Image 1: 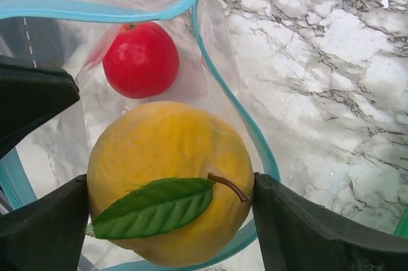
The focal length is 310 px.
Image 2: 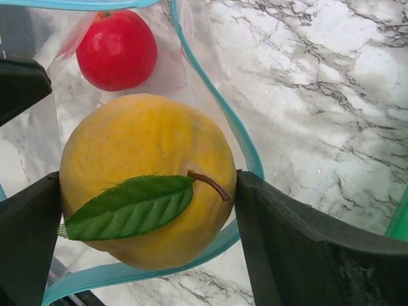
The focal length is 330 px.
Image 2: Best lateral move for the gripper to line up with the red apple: left.
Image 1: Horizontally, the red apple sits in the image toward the left.
